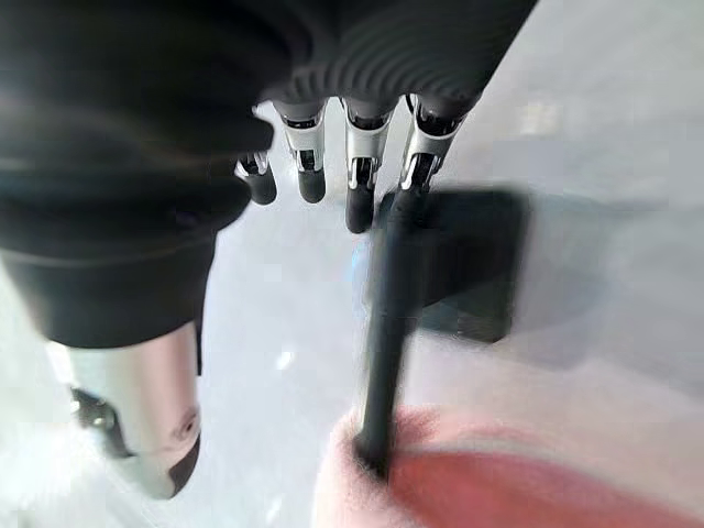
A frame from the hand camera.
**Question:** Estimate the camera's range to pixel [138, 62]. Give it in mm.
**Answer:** about 43 mm

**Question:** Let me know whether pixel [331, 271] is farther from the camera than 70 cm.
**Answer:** no

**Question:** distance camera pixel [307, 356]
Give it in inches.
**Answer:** about 12.7 in

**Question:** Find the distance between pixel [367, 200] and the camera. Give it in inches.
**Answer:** about 7.6 in

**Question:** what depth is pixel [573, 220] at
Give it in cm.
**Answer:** about 13.2 cm

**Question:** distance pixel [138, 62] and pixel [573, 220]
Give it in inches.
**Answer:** about 5.7 in

